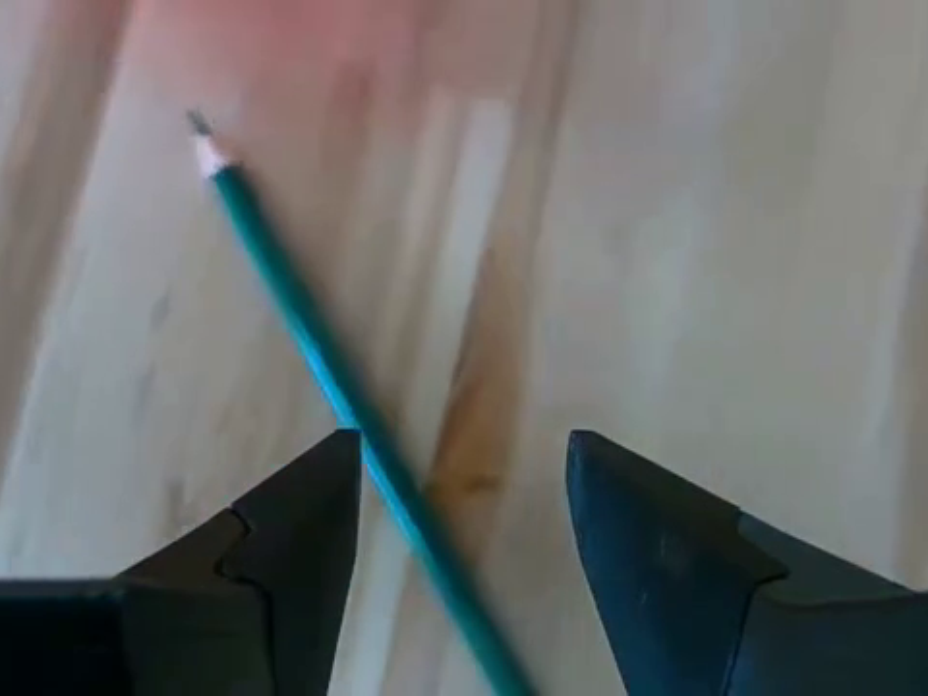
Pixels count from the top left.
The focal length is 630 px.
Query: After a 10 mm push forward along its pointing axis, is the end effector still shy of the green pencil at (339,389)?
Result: yes
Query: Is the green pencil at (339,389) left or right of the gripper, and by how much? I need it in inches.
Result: left by 1.1 in
